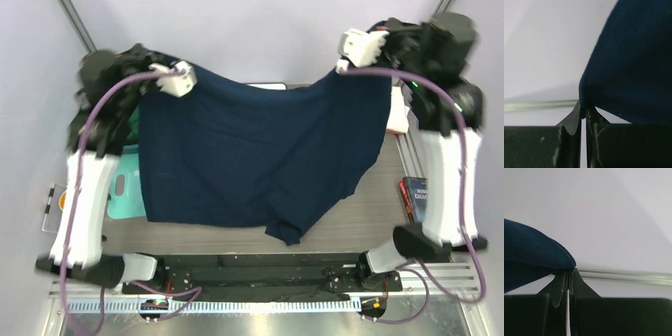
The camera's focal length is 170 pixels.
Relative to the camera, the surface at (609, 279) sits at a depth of six hundred twenty-four millimetres.
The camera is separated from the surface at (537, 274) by one hundred fifty-four millimetres.
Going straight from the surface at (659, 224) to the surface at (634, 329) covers five hundred thirty-three millimetres.
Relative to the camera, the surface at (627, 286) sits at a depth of six hundred nine millimetres.
